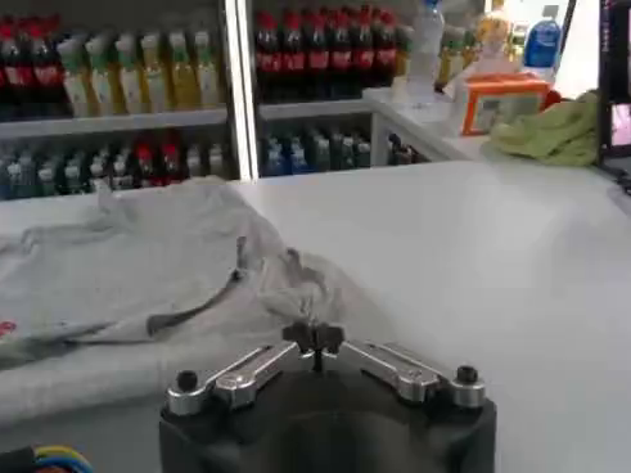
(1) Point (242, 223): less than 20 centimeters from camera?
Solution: No.
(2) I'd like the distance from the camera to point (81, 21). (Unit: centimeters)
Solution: About 136.5 centimeters.
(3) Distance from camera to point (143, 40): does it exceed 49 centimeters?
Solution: Yes.
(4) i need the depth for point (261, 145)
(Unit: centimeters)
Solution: About 126.8 centimeters.
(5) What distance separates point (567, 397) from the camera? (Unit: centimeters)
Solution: About 27.6 centimeters.
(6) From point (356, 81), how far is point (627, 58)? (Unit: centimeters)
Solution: About 80.7 centimeters.
